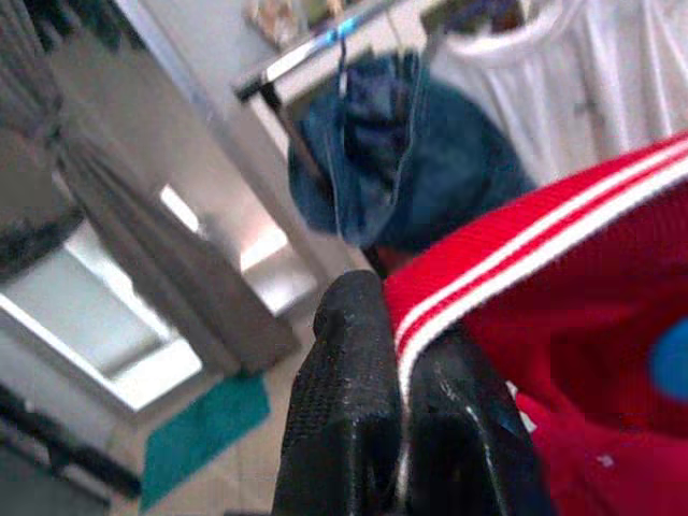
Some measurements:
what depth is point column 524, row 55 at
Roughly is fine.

approximately 65 cm

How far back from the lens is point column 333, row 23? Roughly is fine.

approximately 61 cm

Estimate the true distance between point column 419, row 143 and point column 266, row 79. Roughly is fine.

approximately 23 cm

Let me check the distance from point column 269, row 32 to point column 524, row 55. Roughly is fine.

approximately 67 cm

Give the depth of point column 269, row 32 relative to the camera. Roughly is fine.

approximately 108 cm

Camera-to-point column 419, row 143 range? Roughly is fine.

approximately 62 cm

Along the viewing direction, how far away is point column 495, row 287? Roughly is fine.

approximately 7 cm

